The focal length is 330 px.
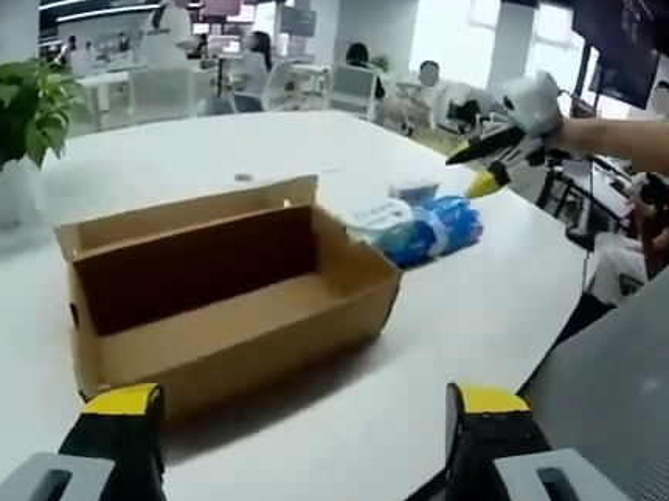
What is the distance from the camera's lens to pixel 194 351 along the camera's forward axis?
295mm

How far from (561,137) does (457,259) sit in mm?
258

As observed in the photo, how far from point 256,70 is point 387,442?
2926mm

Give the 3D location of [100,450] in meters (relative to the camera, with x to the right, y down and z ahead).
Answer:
(-0.060, 0.054, 0.058)

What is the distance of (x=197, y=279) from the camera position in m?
0.342

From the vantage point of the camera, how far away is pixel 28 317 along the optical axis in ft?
0.860

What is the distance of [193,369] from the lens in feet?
0.654

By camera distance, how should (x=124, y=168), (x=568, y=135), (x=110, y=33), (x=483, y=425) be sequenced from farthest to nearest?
1. (x=110, y=33)
2. (x=124, y=168)
3. (x=568, y=135)
4. (x=483, y=425)

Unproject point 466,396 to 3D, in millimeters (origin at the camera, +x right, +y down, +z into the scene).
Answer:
(45, 48, 96)

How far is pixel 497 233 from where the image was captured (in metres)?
0.620

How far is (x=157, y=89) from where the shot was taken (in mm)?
1719

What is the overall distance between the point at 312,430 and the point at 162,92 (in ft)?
7.208

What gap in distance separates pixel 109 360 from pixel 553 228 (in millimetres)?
913

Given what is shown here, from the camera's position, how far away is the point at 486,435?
0.076 m

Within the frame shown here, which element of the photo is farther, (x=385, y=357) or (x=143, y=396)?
(x=385, y=357)

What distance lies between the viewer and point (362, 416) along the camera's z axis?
274 mm

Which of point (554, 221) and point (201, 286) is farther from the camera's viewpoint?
point (554, 221)

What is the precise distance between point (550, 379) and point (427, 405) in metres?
0.164

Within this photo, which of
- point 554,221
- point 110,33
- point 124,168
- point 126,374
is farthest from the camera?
point 110,33

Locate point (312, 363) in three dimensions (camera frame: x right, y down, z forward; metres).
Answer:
(-0.019, 0.106, 0.296)

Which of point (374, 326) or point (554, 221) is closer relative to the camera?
point (374, 326)

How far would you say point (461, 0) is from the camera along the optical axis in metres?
4.181

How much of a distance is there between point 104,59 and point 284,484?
6.318 meters
